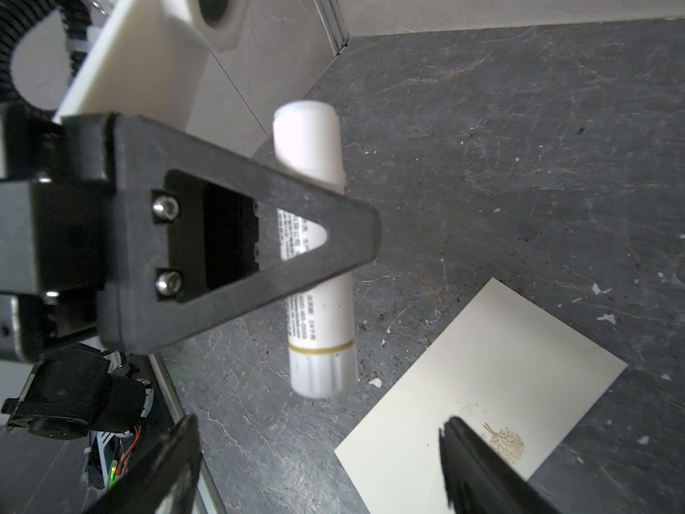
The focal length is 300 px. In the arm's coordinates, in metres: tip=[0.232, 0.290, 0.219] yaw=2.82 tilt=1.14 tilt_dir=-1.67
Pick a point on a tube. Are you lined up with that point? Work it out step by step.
Tube: pixel (316, 315)
Spot straight below the gripper: (425, 465)
Offset right in the image: about 0.006 m (measured in the arm's xy plane; from this camera angle, the point appears left of the landing spot)
Offset up in the image: about 0.029 m
Image right, in the arm's axes = (cos(yaw), sin(yaw)) = (cos(2.82), sin(2.82)) = (-0.949, 0.316)
Image up, in the arm's axes = (-sin(yaw), cos(yaw)) = (-0.316, -0.949)
Move = offset right * image right + offset up * image up = 0.006 * (-0.949, 0.316) + 0.029 * (-0.316, -0.949) = (-0.015, -0.026) m
New position = tip + move = (0.232, 0.290) + (-0.015, -0.026) = (0.217, 0.264) m
Length of the move = sqrt((-0.015)^2 + (-0.026)^2) = 0.030 m
Lined up (within 0.02 m)? 0.030 >= 0.02, so no
